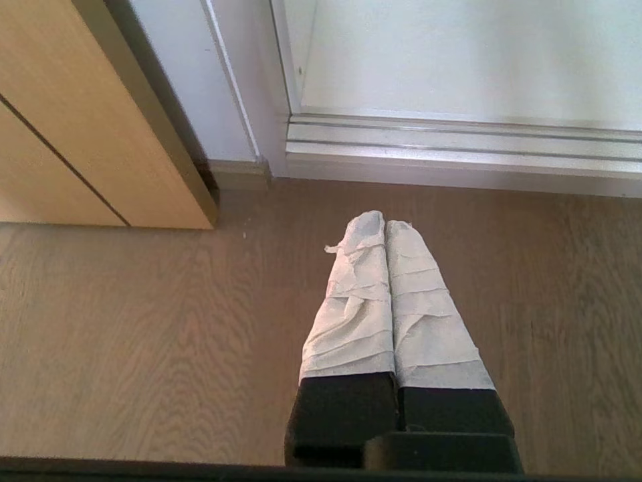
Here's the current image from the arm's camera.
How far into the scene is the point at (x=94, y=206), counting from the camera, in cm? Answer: about 74.7 cm
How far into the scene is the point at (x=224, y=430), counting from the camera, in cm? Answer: about 67.6 cm
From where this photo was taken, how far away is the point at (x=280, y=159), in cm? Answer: about 82.4 cm
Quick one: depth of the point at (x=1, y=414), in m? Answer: about 0.715 m
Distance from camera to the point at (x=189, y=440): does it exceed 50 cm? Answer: yes
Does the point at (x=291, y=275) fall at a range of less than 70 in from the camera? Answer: yes
